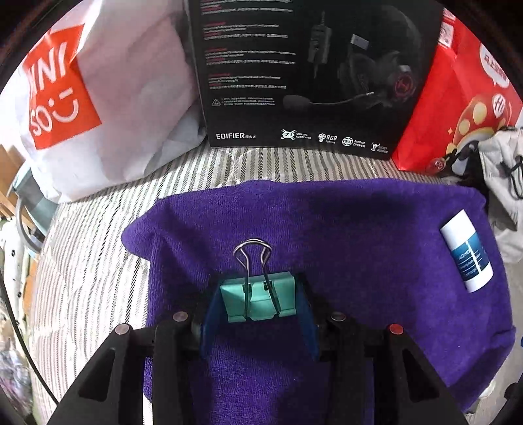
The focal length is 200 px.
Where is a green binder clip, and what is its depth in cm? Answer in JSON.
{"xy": [262, 297], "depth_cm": 10.7}
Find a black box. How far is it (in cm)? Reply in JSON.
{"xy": [313, 74], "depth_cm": 12.4}
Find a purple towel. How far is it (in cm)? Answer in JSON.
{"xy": [367, 244], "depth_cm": 13.7}
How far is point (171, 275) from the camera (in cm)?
10.4
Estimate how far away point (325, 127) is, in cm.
17.0
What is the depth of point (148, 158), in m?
0.15
